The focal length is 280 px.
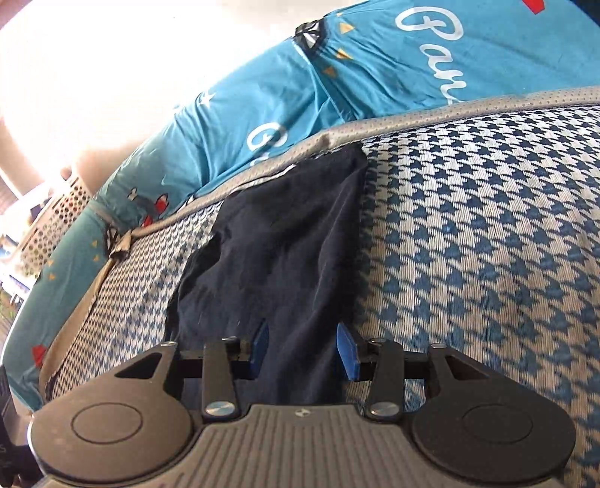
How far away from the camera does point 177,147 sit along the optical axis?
0.47 m

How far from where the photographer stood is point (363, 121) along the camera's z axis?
32.2 cm

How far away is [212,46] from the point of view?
1.246 feet

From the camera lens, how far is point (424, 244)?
0.671ft

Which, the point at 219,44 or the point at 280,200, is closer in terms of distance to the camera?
the point at 280,200

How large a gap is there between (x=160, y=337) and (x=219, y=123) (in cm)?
34.5

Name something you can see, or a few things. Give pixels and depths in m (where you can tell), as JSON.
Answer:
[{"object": "white perforated basket", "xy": [56, 214]}, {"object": "black garment", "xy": [285, 240], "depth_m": 0.267}]

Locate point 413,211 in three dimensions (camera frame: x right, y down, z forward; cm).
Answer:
(9.7, -4.3, 22.7)

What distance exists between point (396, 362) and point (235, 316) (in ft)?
0.65

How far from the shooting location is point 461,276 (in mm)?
174

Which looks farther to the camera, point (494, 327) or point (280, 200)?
point (280, 200)

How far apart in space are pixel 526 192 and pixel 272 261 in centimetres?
23.8

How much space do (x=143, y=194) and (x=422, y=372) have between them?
68.1 centimetres

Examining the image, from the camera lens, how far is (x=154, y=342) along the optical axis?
0.32 metres

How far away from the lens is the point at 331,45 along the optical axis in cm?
28.9

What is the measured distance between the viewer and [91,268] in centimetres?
60.5

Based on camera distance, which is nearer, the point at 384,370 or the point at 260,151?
the point at 384,370

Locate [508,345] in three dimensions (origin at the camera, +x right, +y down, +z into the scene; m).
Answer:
(0.124, 0.050, 0.129)
